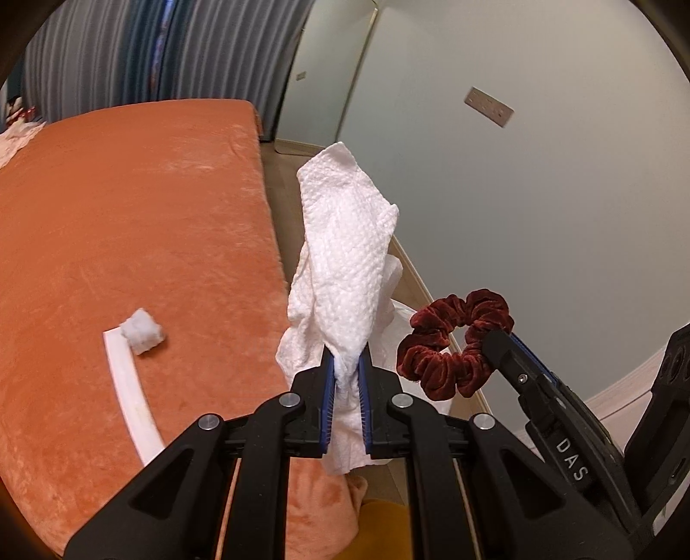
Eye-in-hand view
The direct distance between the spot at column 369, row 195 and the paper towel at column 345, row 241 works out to 3.1 cm.
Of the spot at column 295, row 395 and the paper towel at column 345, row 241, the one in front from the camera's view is the spot at column 295, row 395.
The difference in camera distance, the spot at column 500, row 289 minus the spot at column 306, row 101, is -75.7 cm.
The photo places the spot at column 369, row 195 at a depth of 13.1 cm.
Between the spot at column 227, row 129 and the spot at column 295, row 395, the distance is 104.8 cm.
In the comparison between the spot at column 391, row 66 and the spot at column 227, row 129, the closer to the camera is the spot at column 227, row 129.
